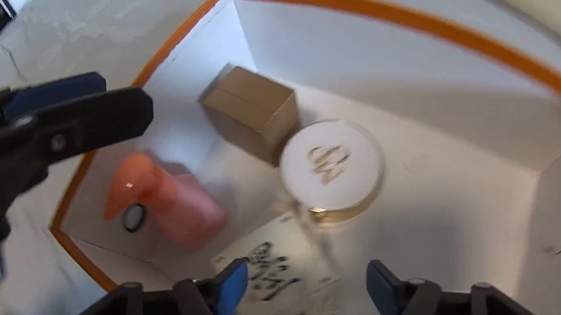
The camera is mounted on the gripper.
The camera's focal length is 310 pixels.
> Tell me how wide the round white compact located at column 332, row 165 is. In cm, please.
7.7 centimetres
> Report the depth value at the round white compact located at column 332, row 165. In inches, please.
It's roughly 8.8 inches from the lens.
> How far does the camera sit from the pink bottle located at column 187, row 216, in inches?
8.0 inches from the camera.
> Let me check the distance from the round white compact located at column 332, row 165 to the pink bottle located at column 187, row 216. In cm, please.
approx 11.1 centimetres
